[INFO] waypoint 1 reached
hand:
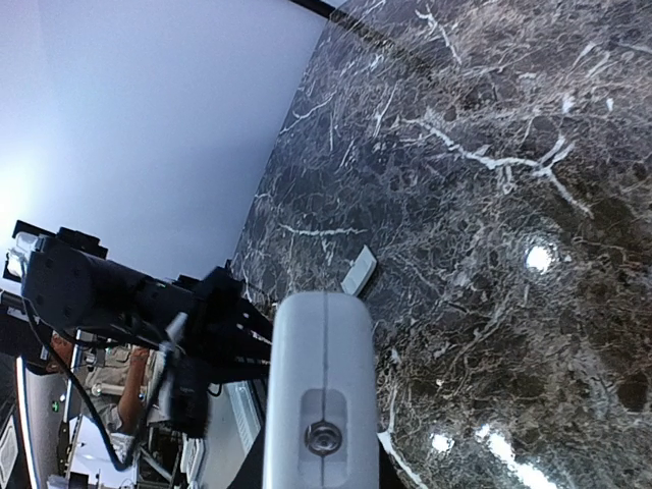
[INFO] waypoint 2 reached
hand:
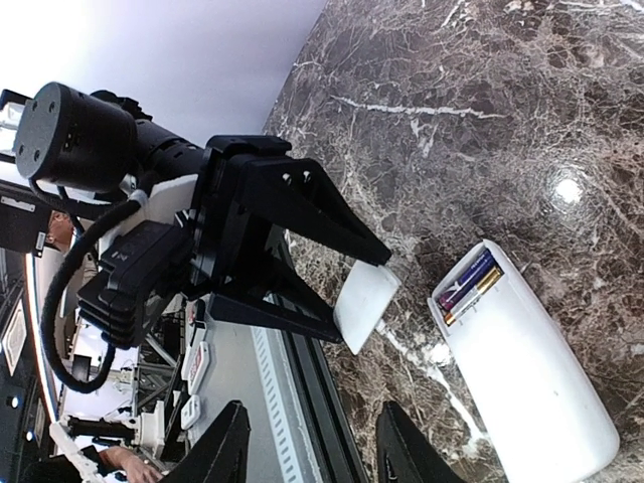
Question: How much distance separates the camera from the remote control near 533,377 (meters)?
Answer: 0.122 m

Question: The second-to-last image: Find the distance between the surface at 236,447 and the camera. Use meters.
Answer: 0.485 m

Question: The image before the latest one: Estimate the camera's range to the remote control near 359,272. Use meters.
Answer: 0.334 m

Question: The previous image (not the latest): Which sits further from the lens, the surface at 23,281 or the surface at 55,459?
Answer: The surface at 55,459

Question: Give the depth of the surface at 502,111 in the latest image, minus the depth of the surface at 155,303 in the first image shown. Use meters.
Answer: -0.075 m

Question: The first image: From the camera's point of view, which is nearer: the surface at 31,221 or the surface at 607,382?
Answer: The surface at 607,382

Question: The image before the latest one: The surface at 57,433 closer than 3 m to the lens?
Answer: No

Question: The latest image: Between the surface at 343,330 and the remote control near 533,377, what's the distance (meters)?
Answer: 0.102 m

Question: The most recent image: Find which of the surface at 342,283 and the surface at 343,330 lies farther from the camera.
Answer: The surface at 342,283

